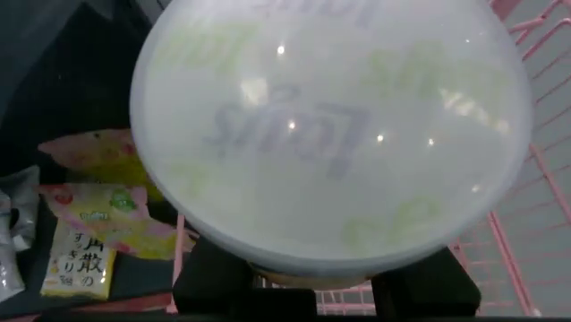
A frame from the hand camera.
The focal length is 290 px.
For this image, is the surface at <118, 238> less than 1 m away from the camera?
Yes
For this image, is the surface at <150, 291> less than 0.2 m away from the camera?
No
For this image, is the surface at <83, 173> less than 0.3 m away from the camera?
No
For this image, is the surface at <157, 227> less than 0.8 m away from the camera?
Yes
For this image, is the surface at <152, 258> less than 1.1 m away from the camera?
Yes
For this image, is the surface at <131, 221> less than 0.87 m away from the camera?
Yes
